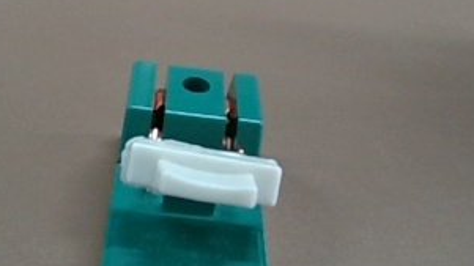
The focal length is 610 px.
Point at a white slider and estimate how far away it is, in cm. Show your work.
Position in the image: (178, 169)
Edge pixels: (121, 158), (277, 188)
Apparent span = √((277 - 121)² + (188 - 158)²) = 159 px
Real span ≈ 3.7 cm
Distance from the camera = focal length × real span / apparent span = 610 × 3.7 / 159 = 14.2 cm
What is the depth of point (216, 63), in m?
0.289
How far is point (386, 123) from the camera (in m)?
0.269
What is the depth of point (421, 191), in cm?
23.5
